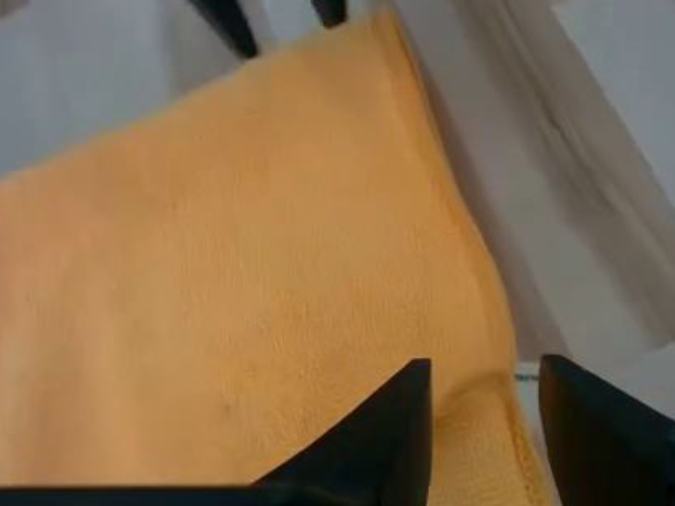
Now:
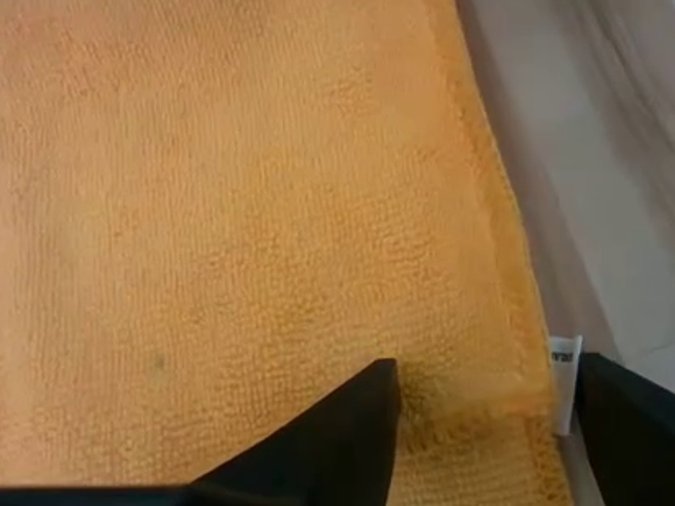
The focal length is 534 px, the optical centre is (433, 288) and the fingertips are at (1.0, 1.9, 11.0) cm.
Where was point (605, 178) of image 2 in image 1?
[561, 240]
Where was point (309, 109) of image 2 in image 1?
[324, 206]
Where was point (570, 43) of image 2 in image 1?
[526, 136]
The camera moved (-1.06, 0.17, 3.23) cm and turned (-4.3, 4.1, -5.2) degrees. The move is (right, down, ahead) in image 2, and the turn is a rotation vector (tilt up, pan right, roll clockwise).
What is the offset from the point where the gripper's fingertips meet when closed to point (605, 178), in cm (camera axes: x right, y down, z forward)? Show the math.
Same point in image 1: (561, 240)
Lens distortion: small
Without the rotation = (561, 240) rotated by (4.3, -4.1, 5.2) degrees = (528, 210)
Parallax in x = 528 - 605 = -77 px
Pixels from centre = 528 - 433 = 95 px
Depth = (focal length * move right - pixels from centre * move ahead) / parallax = (534 * (-1.06) - 95 * 3.23) / (-77) = (-566.04 - 306.85) / (-77) = -872.89 / (-77) = 11.3 cm
Right of the camera = (x - centre x) * depth / focal length = (605 - 433) * 11.3 / 534 = 3.6 cm
Down from the camera = (y - centre y) * depth / focal length = (178 - 288) * 11.3 / 534 = -2.3 cm
From the fingertips = (right, down, depth) - fingertips = (3.6, -2.3, 11.3) - (1.0, 1.9, 11.0) = (2.6, -4.2, 0.3) cm
If I closed now, would that point be between the fingertips? no
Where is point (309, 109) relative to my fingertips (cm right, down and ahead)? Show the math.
Same point in image 1: (324, 206)
Lens distortion: small
Without the rotation = (324, 206) rotated by (4.3, -4.1, 5.2) degrees = (292, 151)
Parallax in y = 151 - 109 = 42 px
Pixels from centre = 151 - 288 = -137 px
Depth = (focal length * move down - pixels from centre * move ahead) / parallax = (534 * 0.17 - (-137) * 3.23) / 42 = (90.78 - (-442.51)) / 42 = 533.29 / 42 = 12.7 cm
Right of the camera = (x - centre x) * depth / focal length = (309 - 433) * 12.7 / 534 = -2.9 cm
Down from the camera = (y - centre y) * depth / focal length = (109 - 288) * 12.7 / 534 = -4.3 cm
From the fingertips = (right, down, depth) - fingertips = (-2.9, -4.3, 12.7) - (1.0, 1.9, 11.0) = (-3.9, -6.2, 1.7) cm
If I closed now, would that point be between the fingertips? no
